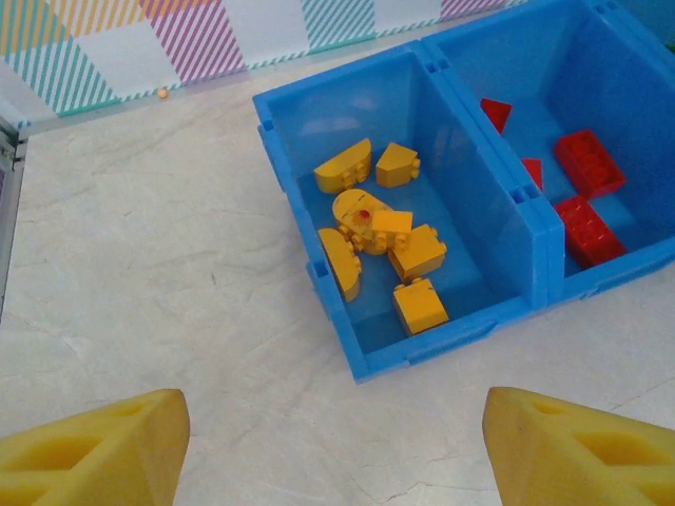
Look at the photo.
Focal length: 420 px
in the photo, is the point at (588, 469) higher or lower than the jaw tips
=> Lower.
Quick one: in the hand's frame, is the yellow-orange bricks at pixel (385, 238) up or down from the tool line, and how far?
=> Down: 0.06 m.
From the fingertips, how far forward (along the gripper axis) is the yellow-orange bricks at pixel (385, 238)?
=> 0.24 m.
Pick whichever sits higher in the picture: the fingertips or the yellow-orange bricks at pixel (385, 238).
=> The yellow-orange bricks at pixel (385, 238).
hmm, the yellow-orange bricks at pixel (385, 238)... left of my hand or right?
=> Right.
